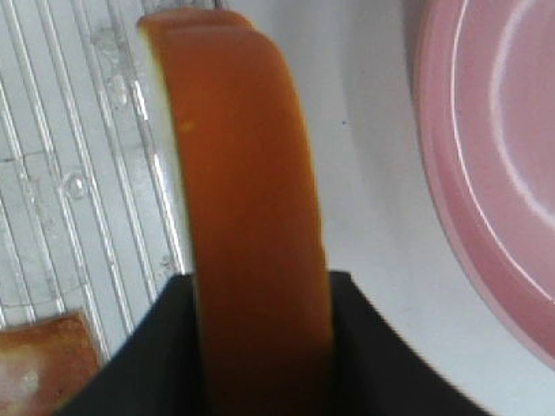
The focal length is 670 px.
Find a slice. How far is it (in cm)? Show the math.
Position in the image: (236, 113)
Edge pixels: (195, 262), (319, 242)
Size in the image = √((319 - 195)² + (262 - 242)²) = 126 px
Physical size ≈ 1.8 cm
Depth = focal length × physical size / size in the image = 670 × 1.8 / 126 = 9.6 cm
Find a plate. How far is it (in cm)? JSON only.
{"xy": [552, 84], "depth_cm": 21.2}
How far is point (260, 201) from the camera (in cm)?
9.4
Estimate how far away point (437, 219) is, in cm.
22.8
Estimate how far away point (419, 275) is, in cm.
23.1
